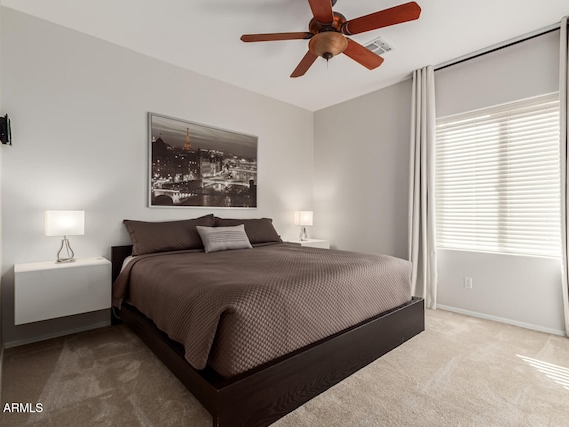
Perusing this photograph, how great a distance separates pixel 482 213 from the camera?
3145 mm

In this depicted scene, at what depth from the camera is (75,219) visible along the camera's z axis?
2545mm

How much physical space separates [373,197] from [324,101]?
1.64m

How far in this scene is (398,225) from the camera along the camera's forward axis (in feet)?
12.5

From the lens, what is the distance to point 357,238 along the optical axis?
14.1ft

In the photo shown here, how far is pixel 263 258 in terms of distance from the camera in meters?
2.55

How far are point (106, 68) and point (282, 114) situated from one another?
2.31m

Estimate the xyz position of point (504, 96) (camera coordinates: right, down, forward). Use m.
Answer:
(2.20, -1.17, 2.96)

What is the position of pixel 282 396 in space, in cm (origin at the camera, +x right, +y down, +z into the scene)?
(-1, 93, 154)

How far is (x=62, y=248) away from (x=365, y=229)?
11.3ft

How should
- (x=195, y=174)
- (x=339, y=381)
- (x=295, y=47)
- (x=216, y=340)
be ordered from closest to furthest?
(x=216, y=340) → (x=339, y=381) → (x=295, y=47) → (x=195, y=174)

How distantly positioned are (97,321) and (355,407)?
8.19ft

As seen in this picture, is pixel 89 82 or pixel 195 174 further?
pixel 195 174

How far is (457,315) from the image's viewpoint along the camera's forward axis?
125 inches

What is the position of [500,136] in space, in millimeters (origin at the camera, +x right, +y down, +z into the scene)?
(2217, -789, 3042)

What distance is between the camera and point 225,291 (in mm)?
1564

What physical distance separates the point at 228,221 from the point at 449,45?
2950 mm

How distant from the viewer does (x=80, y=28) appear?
2.79 metres

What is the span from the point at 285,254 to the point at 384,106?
2.51 metres

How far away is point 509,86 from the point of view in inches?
115

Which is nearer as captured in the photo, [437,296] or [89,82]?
[89,82]

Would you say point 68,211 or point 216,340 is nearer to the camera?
point 216,340

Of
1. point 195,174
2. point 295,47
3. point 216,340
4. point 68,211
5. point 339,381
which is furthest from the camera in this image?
point 195,174
